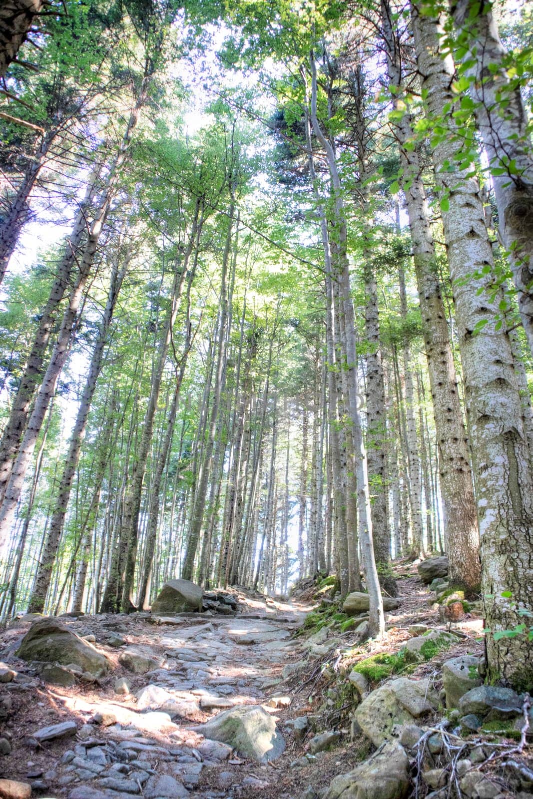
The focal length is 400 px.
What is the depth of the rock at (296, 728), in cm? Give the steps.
Opposite edges: (284, 726), (309, 726)
True size ~ 22.6 cm
Size in the image = 309 - 284 = 25 px
Depth = focal length * true size / size in the image = 400 * 22.6 / 25 = 361.6 cm
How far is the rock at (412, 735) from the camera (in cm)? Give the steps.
Opposite edges: (416, 725), (402, 746)
True size ~ 15.2 cm
Size in the image = sqrt((416 - 402)**2 + (746 - 725)**2) = 25 px
Depth = focal length * true size / size in the image = 400 * 15.2 / 25 = 243.2 cm
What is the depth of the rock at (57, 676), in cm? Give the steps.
Opposite edges: (40, 671), (75, 679)
True size ~ 37.8 cm
Size in the image = sqrt((75 - 40)**2 + (679 - 671)**2) = 36 px
Depth = focal length * true size / size in the image = 400 * 37.8 / 36 = 420.0 cm
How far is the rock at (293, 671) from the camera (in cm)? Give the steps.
Opposite edges: (281, 674), (307, 662)
True size ~ 38.0 cm
Size in the image = sqrt((307 - 281)**2 + (674 - 662)**2) = 29 px
Depth = focal length * true size / size in the image = 400 * 38.0 / 29 = 524.1 cm
